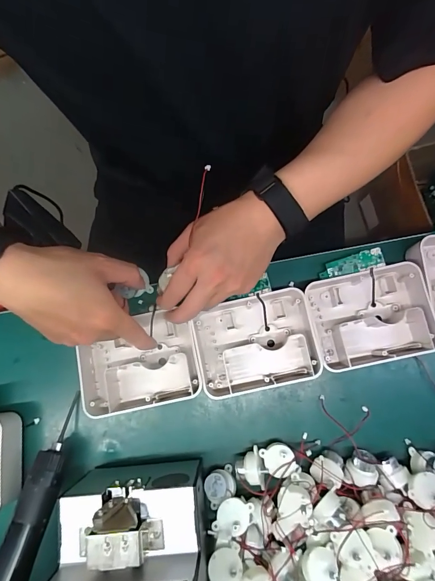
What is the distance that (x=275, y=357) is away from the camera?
1.305 ft

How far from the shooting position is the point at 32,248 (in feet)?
0.89

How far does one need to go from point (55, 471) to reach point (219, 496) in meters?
0.17

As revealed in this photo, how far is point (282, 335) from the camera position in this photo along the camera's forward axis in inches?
15.80

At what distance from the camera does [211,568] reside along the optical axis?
321mm

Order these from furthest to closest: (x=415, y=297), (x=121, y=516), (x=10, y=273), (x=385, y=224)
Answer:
(x=385, y=224), (x=415, y=297), (x=121, y=516), (x=10, y=273)

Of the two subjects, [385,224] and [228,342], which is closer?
[228,342]

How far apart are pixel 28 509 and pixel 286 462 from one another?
25.8cm

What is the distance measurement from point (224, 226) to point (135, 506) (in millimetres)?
264

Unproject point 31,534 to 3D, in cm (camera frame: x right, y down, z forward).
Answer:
(-17.7, 23.2, 32.6)

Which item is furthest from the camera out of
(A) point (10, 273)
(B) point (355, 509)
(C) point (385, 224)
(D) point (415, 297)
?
(C) point (385, 224)

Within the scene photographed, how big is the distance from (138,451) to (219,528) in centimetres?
11.8

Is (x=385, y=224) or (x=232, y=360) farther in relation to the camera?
(x=385, y=224)

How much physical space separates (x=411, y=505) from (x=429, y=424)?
8.8 centimetres

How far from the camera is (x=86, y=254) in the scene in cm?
30.0

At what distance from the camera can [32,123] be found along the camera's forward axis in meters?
0.69

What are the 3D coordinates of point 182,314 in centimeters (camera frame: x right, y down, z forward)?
(-3.5, 2.5, 34.7)

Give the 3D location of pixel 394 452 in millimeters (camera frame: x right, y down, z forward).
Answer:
(194, 177, 374)

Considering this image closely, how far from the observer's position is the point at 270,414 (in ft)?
1.30

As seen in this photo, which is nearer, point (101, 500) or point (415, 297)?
point (101, 500)

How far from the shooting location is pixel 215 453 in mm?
388

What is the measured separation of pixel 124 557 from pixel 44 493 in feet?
0.38

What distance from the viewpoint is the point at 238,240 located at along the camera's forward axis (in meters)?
0.32
